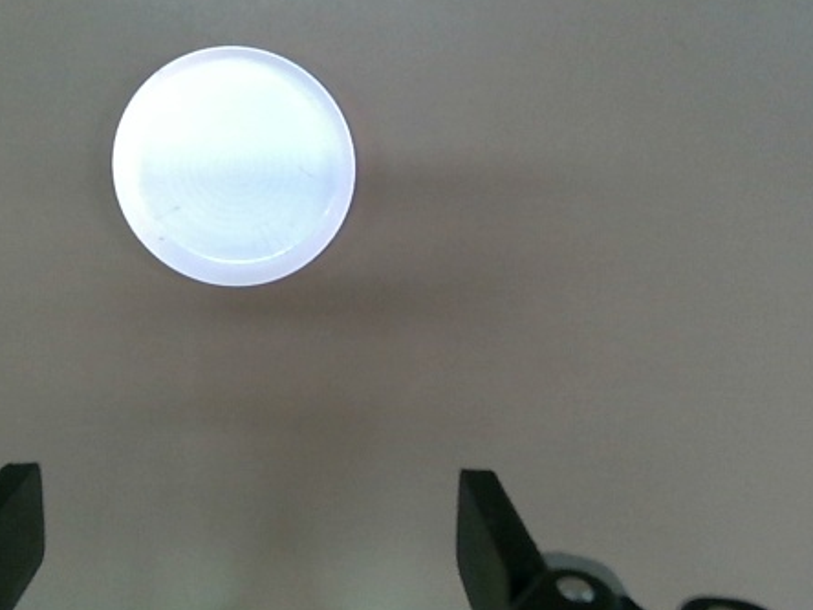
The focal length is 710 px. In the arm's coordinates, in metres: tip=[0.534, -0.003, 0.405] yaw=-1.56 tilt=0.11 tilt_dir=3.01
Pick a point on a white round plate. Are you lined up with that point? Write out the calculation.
White round plate: at (231, 156)
Going straight down, the gripper lands at: (291, 190)
Offset right in the image ≈ -0.047 m
Offset up in the image ≈ 0.027 m
Image right, in the arm's axes = (cos(yaw), sin(yaw)) = (cos(-1.56), sin(-1.56)) = (0.011, -1.000)
Image up, in the arm's axes = (-sin(yaw), cos(yaw)) = (1.000, 0.011)
Move = offset right × image right + offset up × image up = -0.047 × (0.011, -1.000) + 0.027 × (1.000, 0.011) = (0.026, 0.047) m
Goal = tip + move = (0.534, -0.003) + (0.026, 0.047) = (0.560, 0.044) m
Length of the move = √(0.026² + 0.047²) = 0.054 m
Lined up (within 0.02 m)? 0.054 ≥ 0.02, so no
